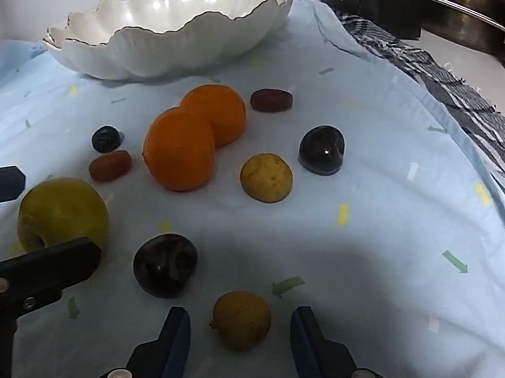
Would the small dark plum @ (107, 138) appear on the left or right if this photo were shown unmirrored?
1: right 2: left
2
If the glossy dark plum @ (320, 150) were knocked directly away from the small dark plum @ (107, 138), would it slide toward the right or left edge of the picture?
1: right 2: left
1
